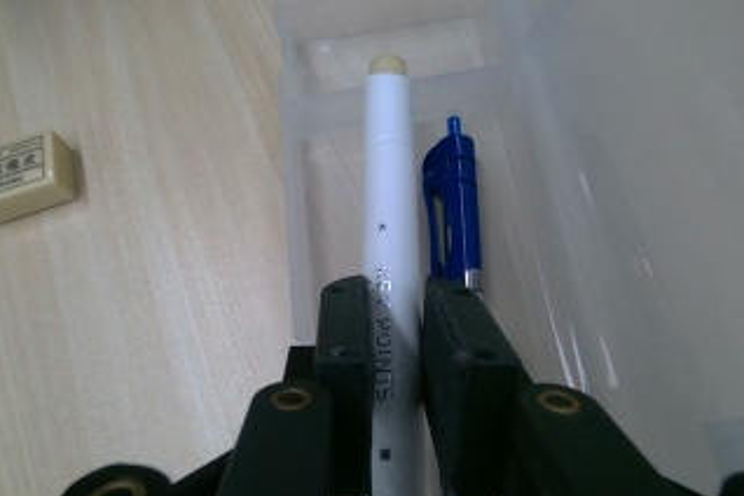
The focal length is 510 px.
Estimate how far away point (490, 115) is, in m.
0.167
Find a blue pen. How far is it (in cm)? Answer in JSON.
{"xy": [448, 162], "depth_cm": 15.0}
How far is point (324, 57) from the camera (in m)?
0.183
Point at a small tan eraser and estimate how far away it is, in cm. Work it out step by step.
Location: (17, 176)
Edge pixels: (8, 146), (28, 211)
Apparent size = sqrt((28 - 8)**2 + (211 - 146)**2) = 68 px
Physical size ~ 2.3 cm
Depth = focal length * physical size / apparent size = 510 * 2.3 / 68 = 17.2 cm
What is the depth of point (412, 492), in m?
0.079
